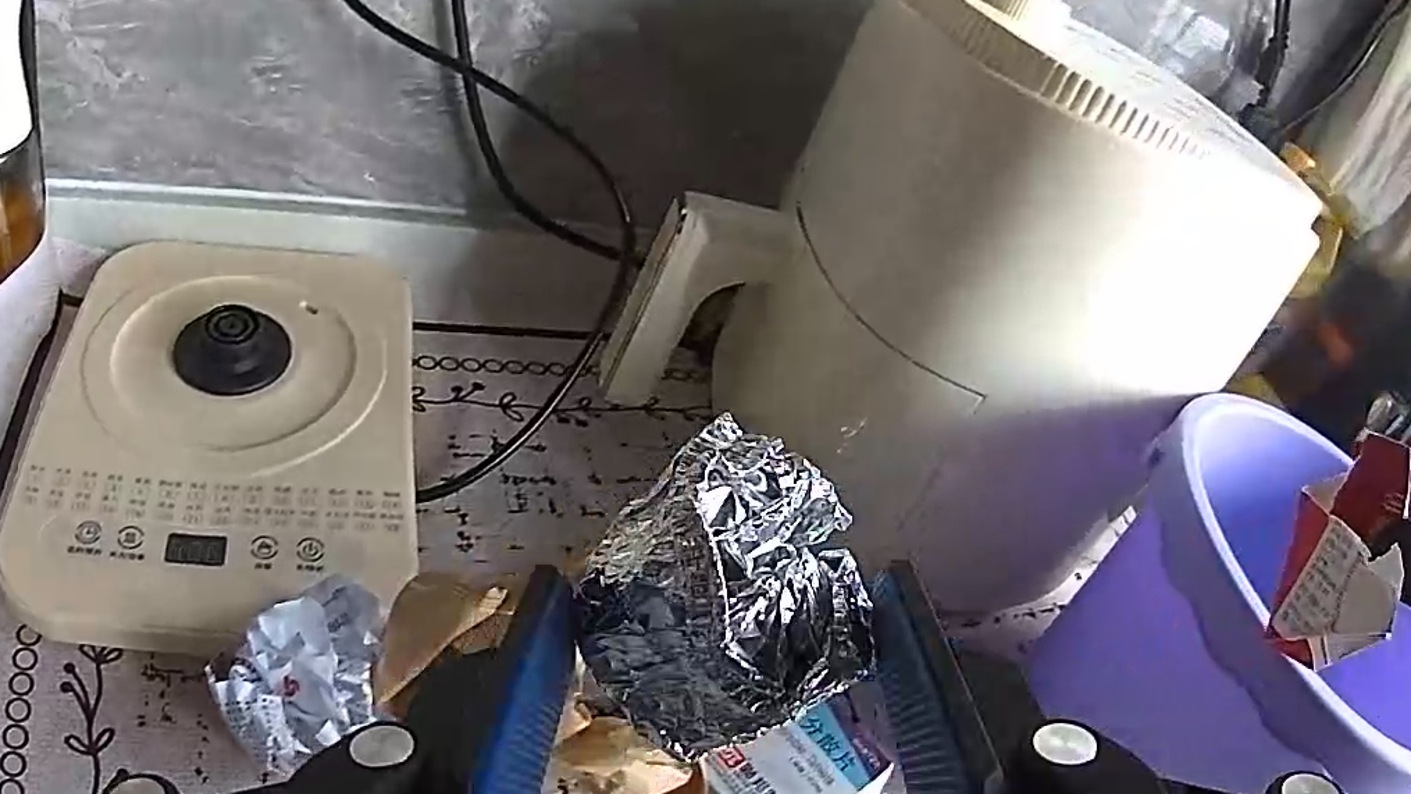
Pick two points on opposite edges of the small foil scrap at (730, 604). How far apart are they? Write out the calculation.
Actual span ~ 3.6 cm
Edge pixels: (644, 492), (809, 707)
Span in pixels = sqrt((809 - 644)**2 + (707 - 492)**2) = 271 px
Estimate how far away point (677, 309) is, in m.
0.378
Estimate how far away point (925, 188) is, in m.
0.288
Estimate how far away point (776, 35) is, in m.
0.423
